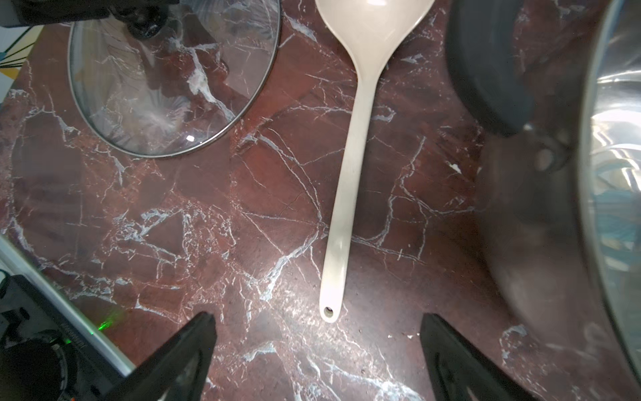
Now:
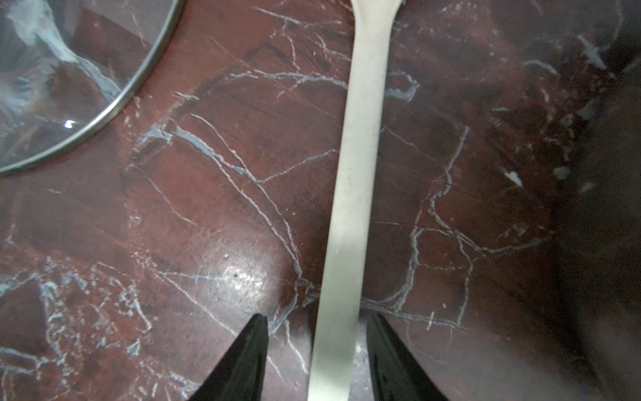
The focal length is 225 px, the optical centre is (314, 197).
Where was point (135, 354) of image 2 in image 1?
[226, 258]
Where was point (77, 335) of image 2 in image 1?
[197, 244]
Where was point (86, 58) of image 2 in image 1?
[220, 100]
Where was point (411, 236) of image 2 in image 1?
[388, 200]
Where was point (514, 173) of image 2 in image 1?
[455, 165]
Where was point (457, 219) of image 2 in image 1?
[418, 191]
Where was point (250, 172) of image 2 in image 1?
[297, 159]
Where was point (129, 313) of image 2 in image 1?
[225, 234]
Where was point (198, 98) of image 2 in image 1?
[272, 120]
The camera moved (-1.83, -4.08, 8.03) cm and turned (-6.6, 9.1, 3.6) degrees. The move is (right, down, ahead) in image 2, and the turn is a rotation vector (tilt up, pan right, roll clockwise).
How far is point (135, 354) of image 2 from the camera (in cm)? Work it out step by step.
Match in image 1: (226, 258)
Lens distortion: small, but non-square pixels can throw off triangulation
Depth by eye ≈ 11.7 cm
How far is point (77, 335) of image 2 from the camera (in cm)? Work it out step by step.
Match in image 1: (197, 244)
Lens distortion: small, but non-square pixels can throw off triangulation
Depth by eye ≈ 11.7 cm
